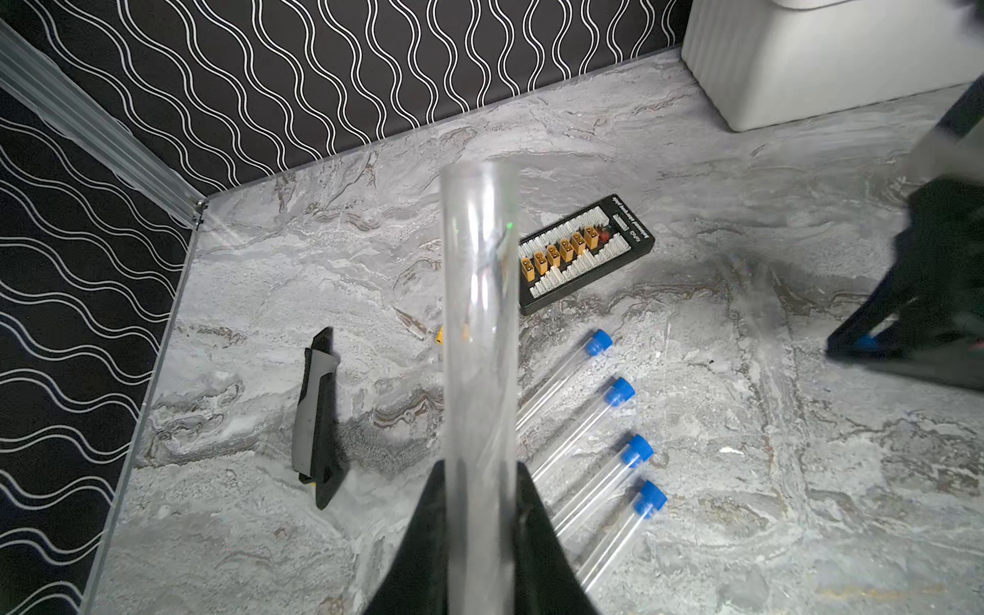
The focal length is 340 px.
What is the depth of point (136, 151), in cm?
46.6
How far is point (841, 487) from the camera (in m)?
0.231
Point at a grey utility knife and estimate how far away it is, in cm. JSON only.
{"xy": [315, 455], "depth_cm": 28.1}
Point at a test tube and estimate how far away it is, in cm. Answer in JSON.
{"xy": [633, 455], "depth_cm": 25.0}
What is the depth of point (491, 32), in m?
0.470
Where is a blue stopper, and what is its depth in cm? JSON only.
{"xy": [599, 342], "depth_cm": 29.4}
